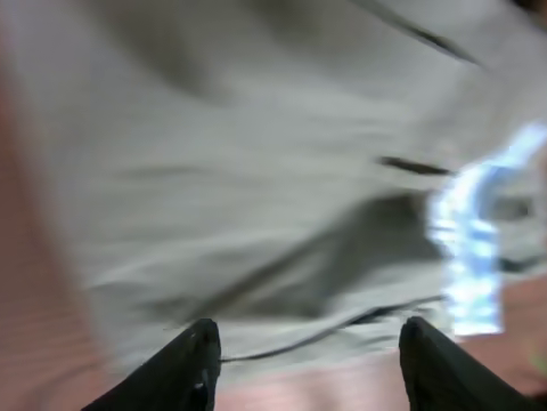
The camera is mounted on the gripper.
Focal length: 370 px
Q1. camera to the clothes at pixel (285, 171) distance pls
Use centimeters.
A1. 22.7 cm.

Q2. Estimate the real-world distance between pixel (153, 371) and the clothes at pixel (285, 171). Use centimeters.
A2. 17.0 cm.

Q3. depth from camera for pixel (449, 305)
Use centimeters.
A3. 28.6 cm.

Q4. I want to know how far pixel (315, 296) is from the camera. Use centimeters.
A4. 26.8 cm.

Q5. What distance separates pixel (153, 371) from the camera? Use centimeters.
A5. 6.8 cm.

